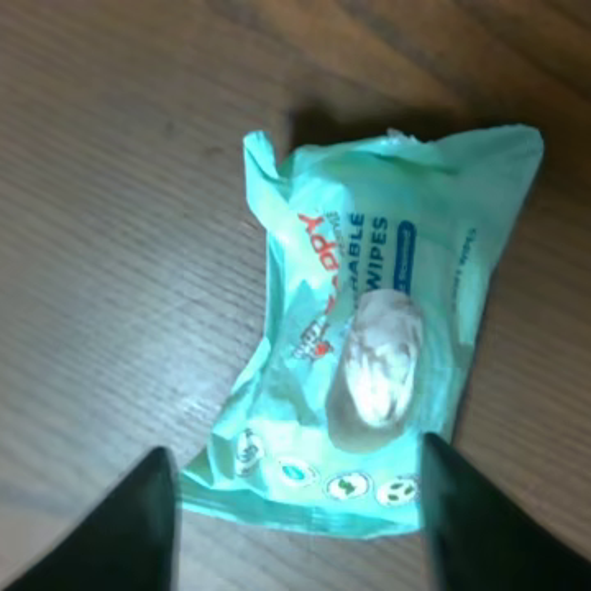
pointing line of jaws within 3cm of the crinkled turquoise plastic packet at pixel (384,210)
=> nope
Along the direction of approach, how far does the crinkled turquoise plastic packet at pixel (384,210) lie ahead of the tips?
=> 4.9cm in the pointing direction.
